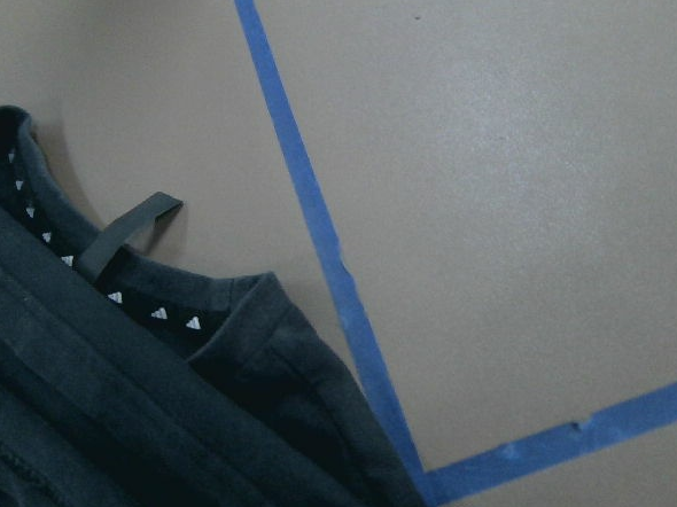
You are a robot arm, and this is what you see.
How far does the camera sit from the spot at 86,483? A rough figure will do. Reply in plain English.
The spot at 86,483 sits about 18 centimetres away.
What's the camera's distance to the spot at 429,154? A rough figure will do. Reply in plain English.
21 centimetres from the camera.
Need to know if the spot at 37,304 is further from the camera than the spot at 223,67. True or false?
false
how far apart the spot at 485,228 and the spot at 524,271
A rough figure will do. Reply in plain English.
approx 2 centimetres
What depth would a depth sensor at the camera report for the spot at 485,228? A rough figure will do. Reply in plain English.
Estimated at 19 centimetres.
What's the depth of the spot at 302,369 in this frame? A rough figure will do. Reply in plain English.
18 centimetres from the camera.
